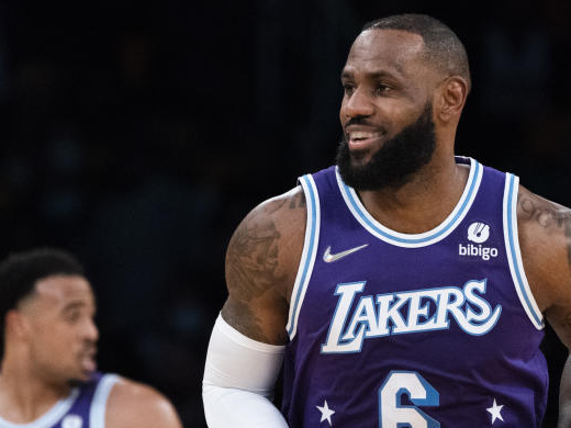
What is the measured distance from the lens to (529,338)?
703 cm

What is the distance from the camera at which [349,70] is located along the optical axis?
702 cm

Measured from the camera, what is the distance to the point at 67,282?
10.7 meters

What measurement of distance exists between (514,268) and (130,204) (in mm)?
10261

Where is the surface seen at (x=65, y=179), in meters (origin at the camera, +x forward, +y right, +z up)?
(17.73, -1.34, 0.21)

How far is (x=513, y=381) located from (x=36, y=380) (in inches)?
142

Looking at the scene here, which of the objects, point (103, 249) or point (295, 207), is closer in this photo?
point (295, 207)

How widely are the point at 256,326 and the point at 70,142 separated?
1091 cm

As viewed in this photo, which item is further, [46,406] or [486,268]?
[46,406]

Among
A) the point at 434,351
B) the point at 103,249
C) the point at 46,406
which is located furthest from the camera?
the point at 103,249

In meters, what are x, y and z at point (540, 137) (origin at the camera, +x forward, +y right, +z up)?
(17.36, 1.52, 0.45)

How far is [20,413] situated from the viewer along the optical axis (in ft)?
33.6

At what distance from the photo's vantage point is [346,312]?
6896 millimetres

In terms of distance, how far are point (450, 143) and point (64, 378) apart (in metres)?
3.35

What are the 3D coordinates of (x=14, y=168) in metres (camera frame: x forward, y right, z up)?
(17.54, -1.62, 0.27)

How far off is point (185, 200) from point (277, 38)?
7.65 feet

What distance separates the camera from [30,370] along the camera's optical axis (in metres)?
10.4

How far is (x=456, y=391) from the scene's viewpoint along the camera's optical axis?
270 inches

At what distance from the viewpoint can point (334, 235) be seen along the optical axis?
707 centimetres

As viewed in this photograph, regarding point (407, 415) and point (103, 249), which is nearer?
point (407, 415)

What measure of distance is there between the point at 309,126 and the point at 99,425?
8.41 meters

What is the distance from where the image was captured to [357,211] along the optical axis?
7157 mm

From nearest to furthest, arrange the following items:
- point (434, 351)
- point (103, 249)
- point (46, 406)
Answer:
point (434, 351), point (46, 406), point (103, 249)
